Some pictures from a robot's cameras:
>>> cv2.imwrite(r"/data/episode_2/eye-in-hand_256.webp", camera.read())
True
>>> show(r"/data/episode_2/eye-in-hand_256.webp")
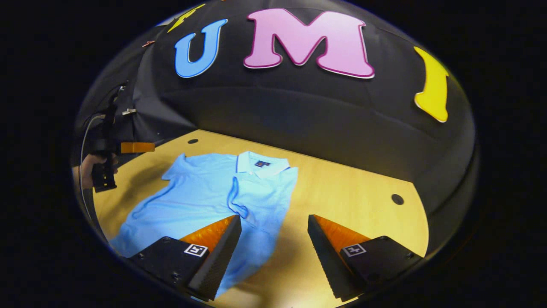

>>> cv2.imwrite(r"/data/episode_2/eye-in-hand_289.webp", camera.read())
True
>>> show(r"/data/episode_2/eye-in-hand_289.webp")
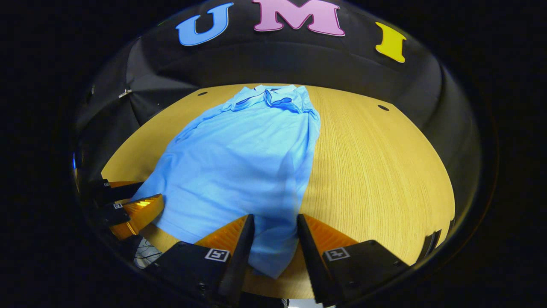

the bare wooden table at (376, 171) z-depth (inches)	7.5
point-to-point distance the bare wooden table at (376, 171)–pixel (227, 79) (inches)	29.8
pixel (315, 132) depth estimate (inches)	10.2
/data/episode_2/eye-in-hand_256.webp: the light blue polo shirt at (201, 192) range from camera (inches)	11.8
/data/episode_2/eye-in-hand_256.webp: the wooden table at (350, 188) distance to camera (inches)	13.6
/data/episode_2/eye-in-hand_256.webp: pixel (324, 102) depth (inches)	13.0
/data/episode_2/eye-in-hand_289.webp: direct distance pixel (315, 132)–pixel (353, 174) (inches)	4.7
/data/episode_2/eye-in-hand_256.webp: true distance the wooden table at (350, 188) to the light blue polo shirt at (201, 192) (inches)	16.0
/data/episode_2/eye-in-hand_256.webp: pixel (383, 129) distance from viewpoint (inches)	11.8
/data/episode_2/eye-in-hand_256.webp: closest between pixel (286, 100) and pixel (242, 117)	pixel (286, 100)
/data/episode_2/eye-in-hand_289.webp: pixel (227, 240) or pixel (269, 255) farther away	pixel (269, 255)
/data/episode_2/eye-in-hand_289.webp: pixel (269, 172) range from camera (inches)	7.6
